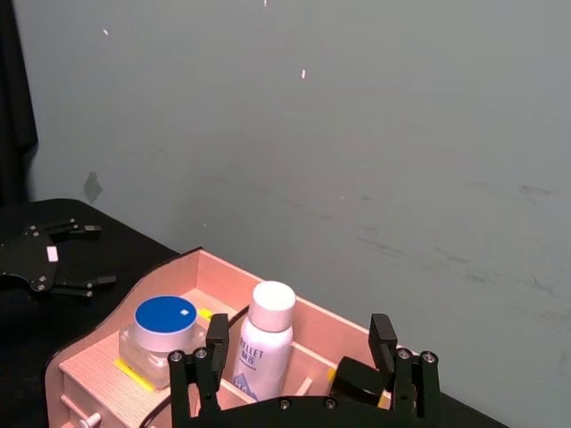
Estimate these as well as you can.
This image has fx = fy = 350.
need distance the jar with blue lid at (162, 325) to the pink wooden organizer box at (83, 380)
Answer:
~82 mm.
